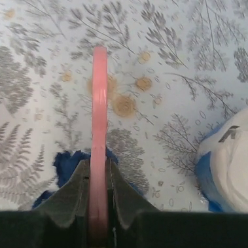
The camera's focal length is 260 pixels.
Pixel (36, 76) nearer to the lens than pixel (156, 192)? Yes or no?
no
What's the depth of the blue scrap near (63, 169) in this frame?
32.1 centimetres
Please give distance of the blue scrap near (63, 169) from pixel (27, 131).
7.4 centimetres
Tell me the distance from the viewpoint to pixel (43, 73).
35.7 centimetres
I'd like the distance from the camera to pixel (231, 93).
32.7 centimetres
